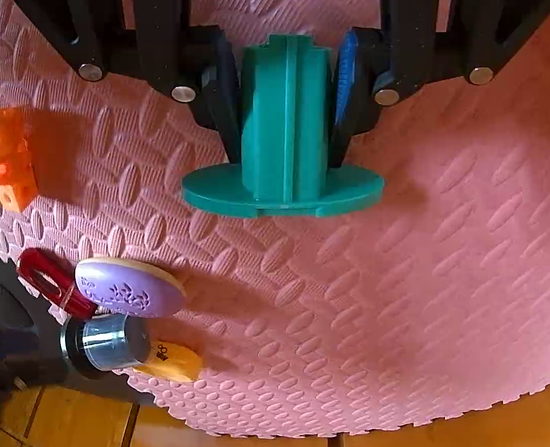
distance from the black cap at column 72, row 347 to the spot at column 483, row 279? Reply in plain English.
~29.0 cm
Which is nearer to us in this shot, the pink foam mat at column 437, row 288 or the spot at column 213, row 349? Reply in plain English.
Pretty sure it's the pink foam mat at column 437, row 288.
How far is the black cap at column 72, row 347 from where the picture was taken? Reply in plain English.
18.5 cm from the camera.
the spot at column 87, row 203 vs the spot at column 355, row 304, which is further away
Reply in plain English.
I think the spot at column 355, row 304.
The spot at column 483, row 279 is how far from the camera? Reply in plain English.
16.5 cm or so.
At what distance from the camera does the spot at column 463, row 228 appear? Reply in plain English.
The camera is 14.5 cm from the spot at column 463, row 228.
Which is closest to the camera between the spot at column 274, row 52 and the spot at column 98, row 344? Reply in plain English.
That would be the spot at column 274, row 52.
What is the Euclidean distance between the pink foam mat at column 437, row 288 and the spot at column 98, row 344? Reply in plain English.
Approximately 23.2 cm.
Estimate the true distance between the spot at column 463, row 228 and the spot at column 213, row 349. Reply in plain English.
Estimated: 20.2 cm.
